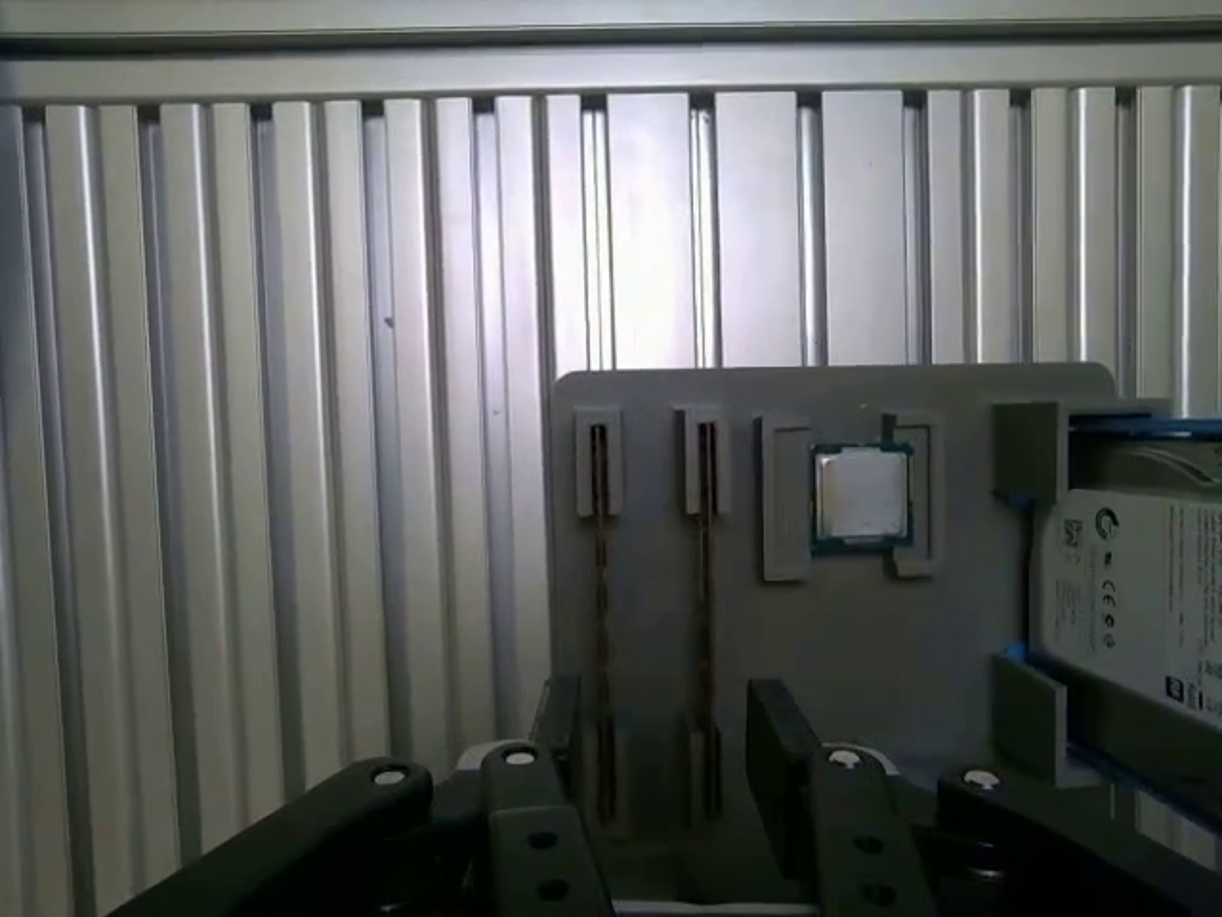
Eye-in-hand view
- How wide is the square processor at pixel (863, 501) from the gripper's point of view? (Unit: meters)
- 0.034m.
